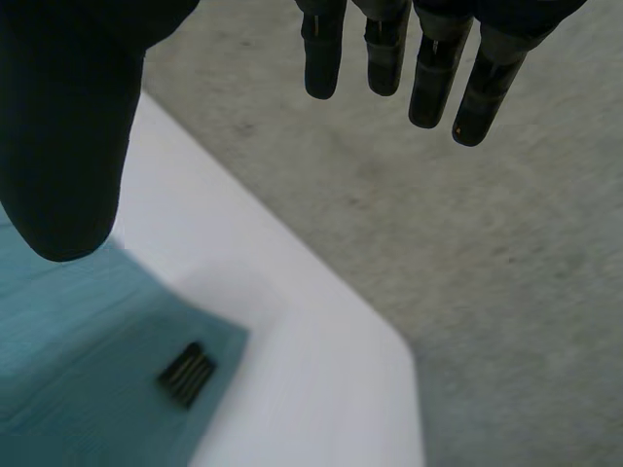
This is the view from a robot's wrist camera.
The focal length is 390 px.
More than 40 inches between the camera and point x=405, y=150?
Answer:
No
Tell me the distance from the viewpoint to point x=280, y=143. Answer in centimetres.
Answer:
Around 59.5 centimetres
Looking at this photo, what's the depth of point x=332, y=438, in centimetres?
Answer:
Around 34.4 centimetres
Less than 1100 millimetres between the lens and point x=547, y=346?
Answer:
Yes
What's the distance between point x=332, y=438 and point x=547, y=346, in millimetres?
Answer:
Around 437 millimetres
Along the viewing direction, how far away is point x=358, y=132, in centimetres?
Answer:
Around 56.9 centimetres
